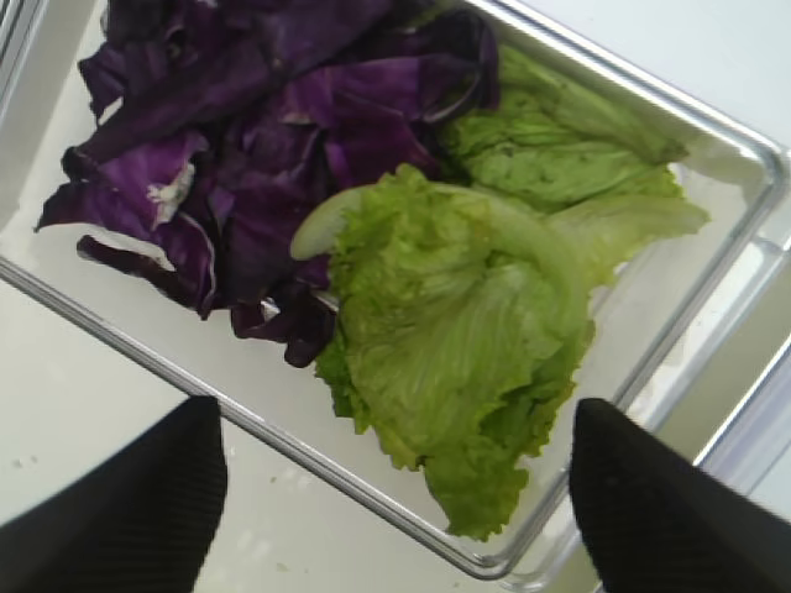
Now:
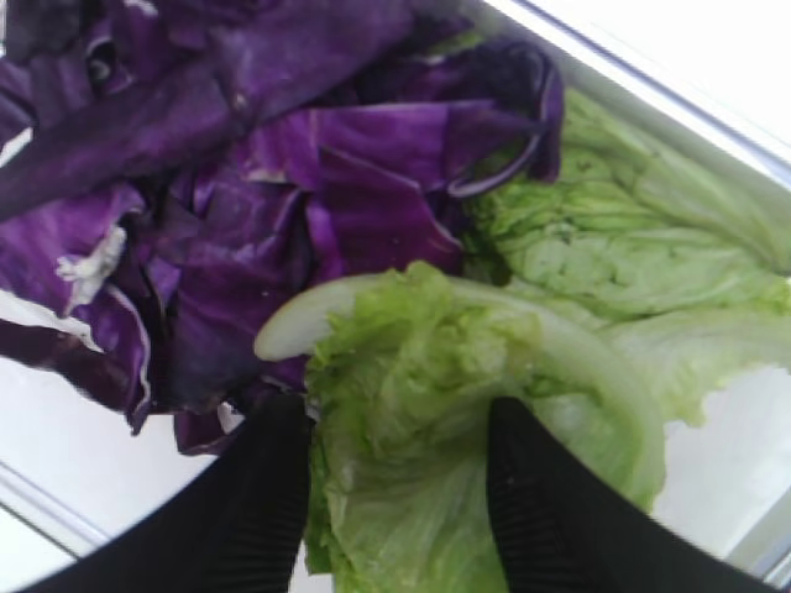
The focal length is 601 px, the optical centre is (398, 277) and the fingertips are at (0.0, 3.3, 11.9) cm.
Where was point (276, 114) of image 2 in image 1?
[302, 70]
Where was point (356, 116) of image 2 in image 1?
[357, 69]
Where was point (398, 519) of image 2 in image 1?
[400, 362]
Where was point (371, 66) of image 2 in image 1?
[366, 33]
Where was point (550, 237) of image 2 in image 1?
[498, 152]
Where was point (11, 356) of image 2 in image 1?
[111, 265]
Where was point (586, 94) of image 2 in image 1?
[514, 47]
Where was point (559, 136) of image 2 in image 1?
[496, 75]
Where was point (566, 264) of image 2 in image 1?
[510, 171]
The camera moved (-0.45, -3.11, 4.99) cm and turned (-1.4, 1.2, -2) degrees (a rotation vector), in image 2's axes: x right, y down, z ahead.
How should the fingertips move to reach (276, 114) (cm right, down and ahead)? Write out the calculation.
Match in image 1: (302, 70)
Lens distortion: small
With the camera's turn undone = (302, 70) rotated by (1.4, -1.2, 2) degrees = (296, 49)
Shift in y = 49 − 114 = -65 px
Pixels from centre = 49 − 277 = -228 px
Depth = (focal length × move down − pixels from centre × move ahead) ÷ shift = (601 × (-3.11) − (-228) × 4.99) ÷ (-65) = (-1869.11 − (-1137.72)) ÷ (-65) = -731.39 ÷ (-65) = 11.3 cm
Right of the camera = (x − centre x) × depth ÷ focal length = (276 − 398) × 11.3 ÷ 601 = -2.3 cm
Down from the camera = (y − centre y) × depth ÷ focal length = (114 − 277) × 11.3 ÷ 601 = -3.1 cm
Offset = (right, down, depth) − fingertips = (-2.3, -3.1, 11.3) − (0.0, 3.3, 11.9) = (-2.3, -6.4, -0.6) cm
Is that point where the fingertips would close? no
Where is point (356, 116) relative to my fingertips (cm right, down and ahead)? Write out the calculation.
Match in image 1: (357, 69)
Lens distortion: small
With the camera's turn undone = (357, 69) rotated by (1.4, -1.2, 2) degrees = (352, 51)
Shift in y = 51 − 116 = -65 px
Pixels from centre = 51 − 277 = -226 px
Depth = (focal length × move down − pixels from centre × move ahead) ÷ shift = (601 × (-3.11) − (-226) × 4.99) ÷ (-65) = (-1869.11 − (-1127.74)) ÷ (-65) = -741.37 ÷ (-65) = 11.4 cm
Right of the camera = (x − centre x) × depth ÷ focal length = (356 − 398) × 11.4 ÷ 601 = -0.8 cm
Down from the camera = (y − centre y) × depth ÷ focal length = (116 − 277) × 11.4 ÷ 601 = -3.1 cm
Offset = (right, down, depth) − fingertips = (-0.8, -3.1, 11.4) − (0.0, 3.3, 11.9) = (-0.8, -6.4, -0.5) cm
Is that point where the fingertips would close? no
